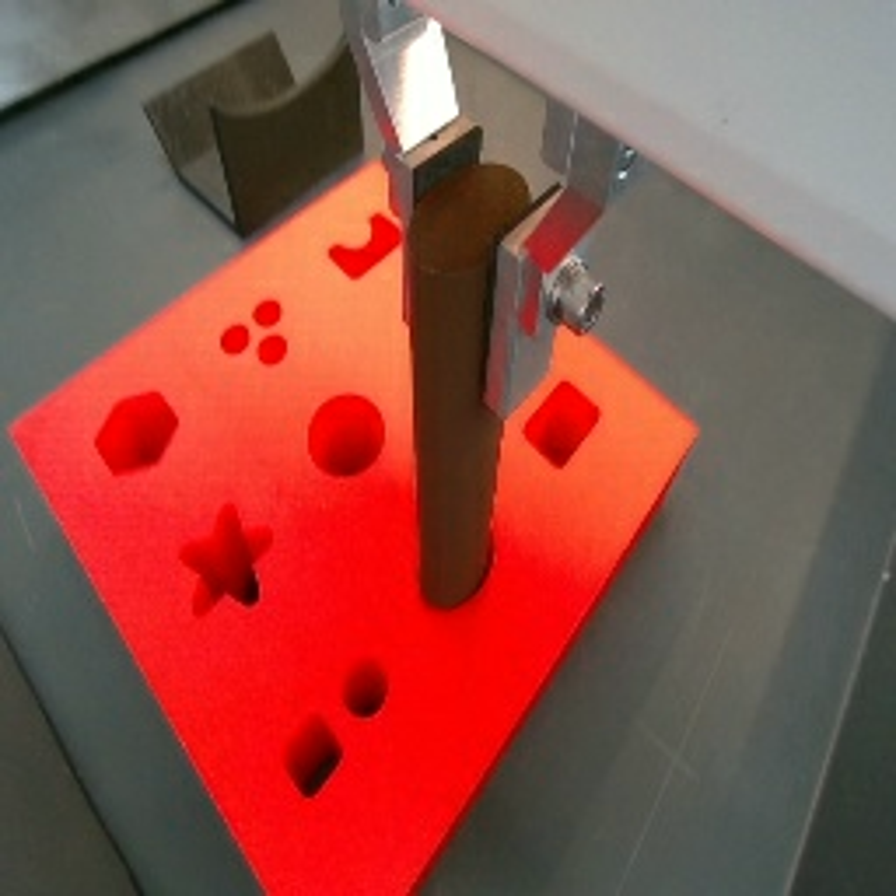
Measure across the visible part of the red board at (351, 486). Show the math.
True size: about 22.2 cm
Edges: (203, 286), (522, 716)
Size in the image = sqrt((522 - 203)^2 + (716 - 286)^2) = 535 px
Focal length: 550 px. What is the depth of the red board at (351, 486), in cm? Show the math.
Depth = focal length * true size / size in the image = 550 * 22.2 / 535 = 22.8 cm
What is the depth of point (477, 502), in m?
0.165
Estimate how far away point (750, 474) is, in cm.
30.7
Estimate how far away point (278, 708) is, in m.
0.195
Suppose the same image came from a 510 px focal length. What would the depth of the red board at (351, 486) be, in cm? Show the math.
Depth = focal length * true size / size in the image = 510 * 22.2 / 535 = 21.2 cm
